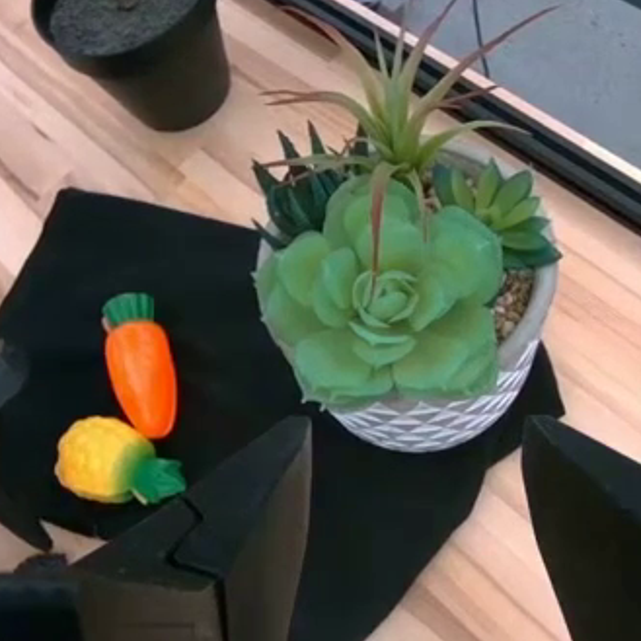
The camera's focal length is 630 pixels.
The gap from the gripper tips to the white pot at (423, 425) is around 7.7 inches.
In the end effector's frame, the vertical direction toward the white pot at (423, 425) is down.
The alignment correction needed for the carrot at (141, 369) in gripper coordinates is 5.8 inches to the left and 3.9 inches down.
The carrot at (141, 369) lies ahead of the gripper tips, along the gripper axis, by 10.0 inches.
